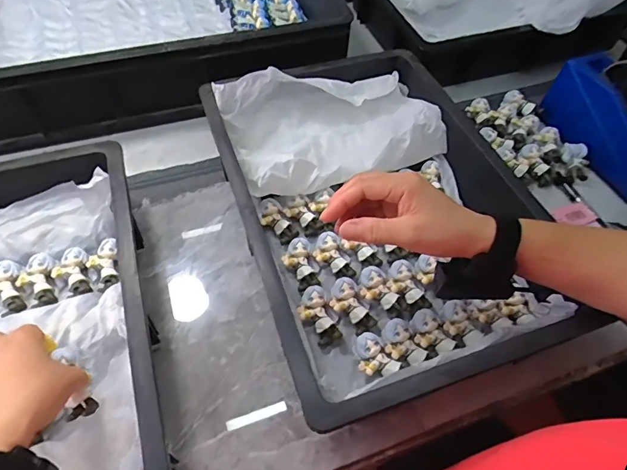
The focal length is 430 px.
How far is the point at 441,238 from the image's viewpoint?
343 mm

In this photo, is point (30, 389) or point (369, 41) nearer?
point (30, 389)

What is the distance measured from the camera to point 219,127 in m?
0.511

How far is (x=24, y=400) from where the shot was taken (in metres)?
0.266

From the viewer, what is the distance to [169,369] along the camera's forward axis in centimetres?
43.6

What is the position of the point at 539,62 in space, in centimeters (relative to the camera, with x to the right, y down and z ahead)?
(31.6, -24.2, 60.4)

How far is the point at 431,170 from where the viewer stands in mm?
547

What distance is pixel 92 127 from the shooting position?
623mm

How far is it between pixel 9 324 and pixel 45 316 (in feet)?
0.106

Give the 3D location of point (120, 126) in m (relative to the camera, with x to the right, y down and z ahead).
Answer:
(-0.289, -0.162, 0.634)

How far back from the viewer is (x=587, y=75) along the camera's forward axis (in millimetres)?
492

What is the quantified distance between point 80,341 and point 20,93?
342mm

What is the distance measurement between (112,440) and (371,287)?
0.933 ft

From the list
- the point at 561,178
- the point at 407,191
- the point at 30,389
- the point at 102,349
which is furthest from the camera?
the point at 561,178

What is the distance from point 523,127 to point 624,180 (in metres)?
0.141

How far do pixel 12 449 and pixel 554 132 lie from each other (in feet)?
2.072

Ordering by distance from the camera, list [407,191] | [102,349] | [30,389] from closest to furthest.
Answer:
[30,389], [407,191], [102,349]

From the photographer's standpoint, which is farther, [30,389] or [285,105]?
[285,105]

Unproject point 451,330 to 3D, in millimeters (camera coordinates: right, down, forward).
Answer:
(140, 97, 437)

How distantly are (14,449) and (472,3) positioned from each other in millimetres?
775

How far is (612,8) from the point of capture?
1.833 feet

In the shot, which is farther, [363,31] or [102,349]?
[363,31]

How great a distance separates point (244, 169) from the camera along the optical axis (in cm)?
52.1
